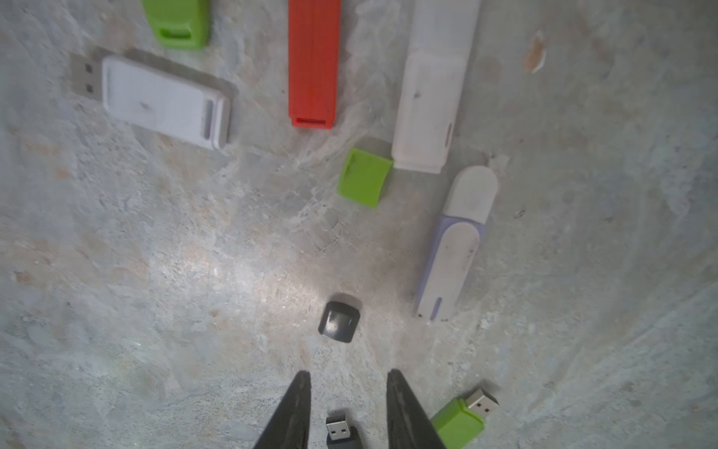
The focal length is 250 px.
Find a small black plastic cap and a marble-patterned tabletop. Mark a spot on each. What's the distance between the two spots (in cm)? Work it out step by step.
Small black plastic cap: at (338, 322), depth ≈ 12.4 cm
Marble-patterned tabletop: at (155, 311), depth ≈ 13.1 cm
Gap in the image plane ≈ 9.6 cm
Depth gap = 13.1 − 12.4 = 0.7 cm
Total distance = √(gap in the image plane² + depth gap²) = √(9.6² + 0.7²) = 9.6 cm
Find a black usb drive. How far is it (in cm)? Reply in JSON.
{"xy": [341, 429], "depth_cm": 15.1}
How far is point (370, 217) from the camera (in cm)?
11.5
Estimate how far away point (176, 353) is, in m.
0.139
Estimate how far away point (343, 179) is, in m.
0.103
